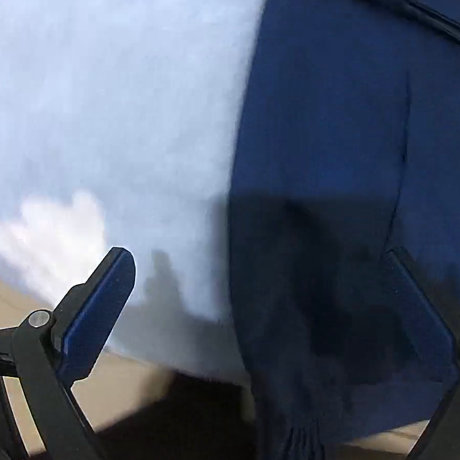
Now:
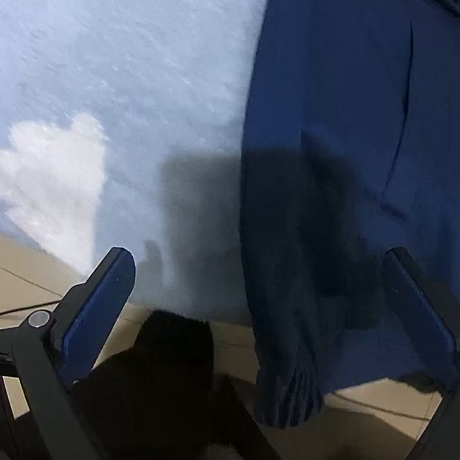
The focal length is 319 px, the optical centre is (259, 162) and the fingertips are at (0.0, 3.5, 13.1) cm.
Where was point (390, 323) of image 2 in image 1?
[404, 377]
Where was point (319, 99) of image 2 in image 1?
[305, 164]
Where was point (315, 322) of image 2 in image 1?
[314, 378]
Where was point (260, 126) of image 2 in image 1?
[243, 198]
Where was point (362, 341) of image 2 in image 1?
[374, 395]
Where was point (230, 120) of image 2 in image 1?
[216, 195]
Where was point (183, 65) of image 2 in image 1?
[170, 142]
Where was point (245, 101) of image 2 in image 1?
[229, 174]
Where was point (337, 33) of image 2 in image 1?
[323, 91]
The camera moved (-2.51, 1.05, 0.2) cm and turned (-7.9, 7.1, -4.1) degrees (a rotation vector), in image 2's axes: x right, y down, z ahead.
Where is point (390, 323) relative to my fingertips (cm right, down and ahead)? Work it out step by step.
In image 1: (404, 377)
Lens distortion: too large to triangulate
Depth by eye ≈ 14.6 cm
Right of the camera ≈ 7.1 cm
Down from the camera ≈ 8.7 cm
Offset = (right, down, depth) − fingertips = (7.1, 8.7, 14.6) − (0.0, 3.5, 13.1) = (7.1, 5.2, 1.5) cm
Between the fingers? no
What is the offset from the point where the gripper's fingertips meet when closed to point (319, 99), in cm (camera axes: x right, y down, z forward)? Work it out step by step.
In image 1: (305, 164)
Lens distortion: small
With the camera's turn undone = (305, 164) rotated by (7.9, -7.1, 4.1) degrees = (267, 122)
Disparity in x = 267 − 319 = -52 px
Pixels from centre = 267 − 259 = 8 px
Depth = (focal length × move right − pixels from centre × move ahead) ÷ disparity = (319 × (-2.51) − 8 × 0.2) ÷ (-52) = (-800.69 − 1.6) ÷ (-52) = -802.29 ÷ (-52) = 15.4 cm
Right of the camera = (x − centre x) × depth ÷ focal length = (319 − 259) × 15.4 ÷ 319 = 2.9 cm
Down from the camera = (y − centre y) × depth ÷ focal length = (99 − 162) × 15.4 ÷ 319 = -3.0 cm
Offset = (right, down, depth) − fingertips = (2.9, -3.0, 15.4) − (0.0, 3.5, 13.1) = (2.9, -6.5, 2.3) cm
Between the fingers? no
